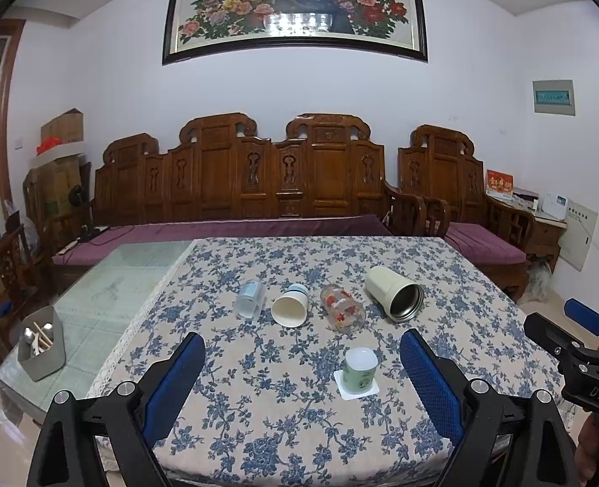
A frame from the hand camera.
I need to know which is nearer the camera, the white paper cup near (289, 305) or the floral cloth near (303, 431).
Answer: Looks like the floral cloth.
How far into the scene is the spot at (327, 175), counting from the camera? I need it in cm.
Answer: Maybe 156 centimeters.
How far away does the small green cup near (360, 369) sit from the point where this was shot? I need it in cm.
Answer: I'd estimate 33 centimeters.
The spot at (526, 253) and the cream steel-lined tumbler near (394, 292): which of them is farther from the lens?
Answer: The spot at (526, 253) is farther.
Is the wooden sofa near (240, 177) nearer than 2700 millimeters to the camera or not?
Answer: Yes.
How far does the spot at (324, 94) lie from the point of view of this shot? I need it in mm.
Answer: Estimated at 1465 millimeters.
